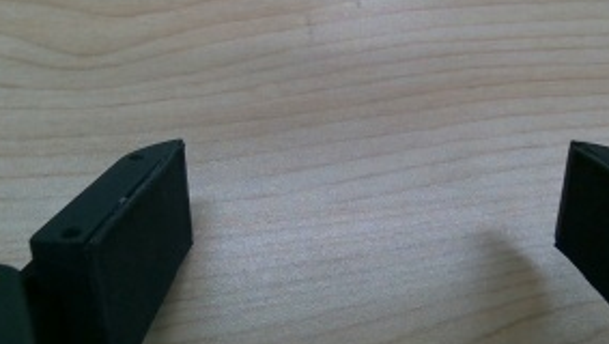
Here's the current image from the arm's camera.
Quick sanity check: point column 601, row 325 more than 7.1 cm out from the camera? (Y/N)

Y

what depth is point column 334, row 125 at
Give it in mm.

121 mm

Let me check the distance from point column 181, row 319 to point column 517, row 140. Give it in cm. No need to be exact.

9 cm

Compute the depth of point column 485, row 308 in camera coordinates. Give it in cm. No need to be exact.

10 cm

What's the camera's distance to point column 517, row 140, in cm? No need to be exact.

12 cm

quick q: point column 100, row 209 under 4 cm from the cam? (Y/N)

N

